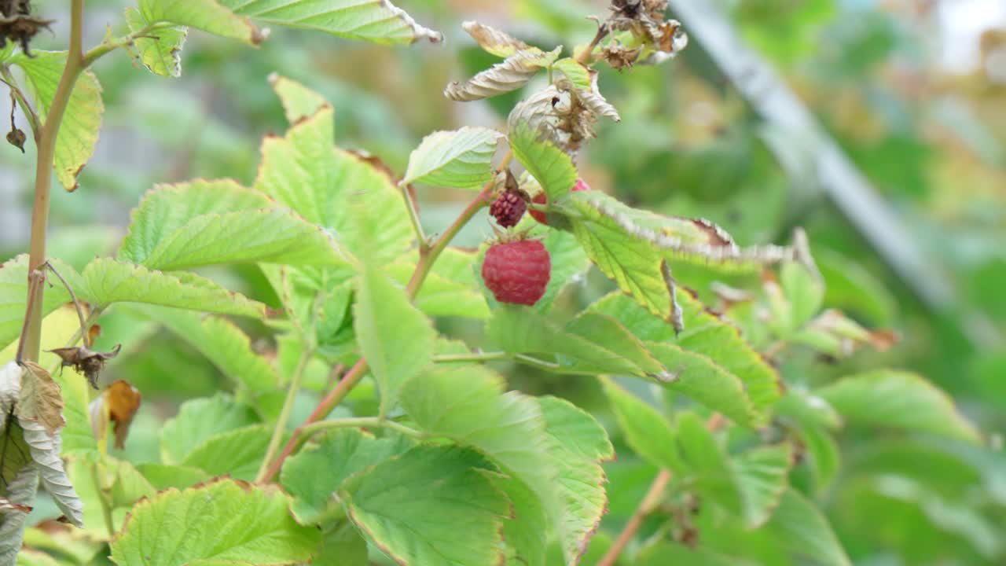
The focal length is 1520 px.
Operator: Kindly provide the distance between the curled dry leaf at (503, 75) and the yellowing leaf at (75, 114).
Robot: 4.9 inches or so.
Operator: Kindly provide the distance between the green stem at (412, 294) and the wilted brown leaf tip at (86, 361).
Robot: 3.6 inches or so.
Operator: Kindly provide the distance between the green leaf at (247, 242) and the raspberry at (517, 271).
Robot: 3.0 inches or so.
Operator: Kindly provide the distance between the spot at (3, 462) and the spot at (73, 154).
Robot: 3.8 inches or so.
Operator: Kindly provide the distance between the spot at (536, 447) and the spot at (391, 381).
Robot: 1.7 inches or so.
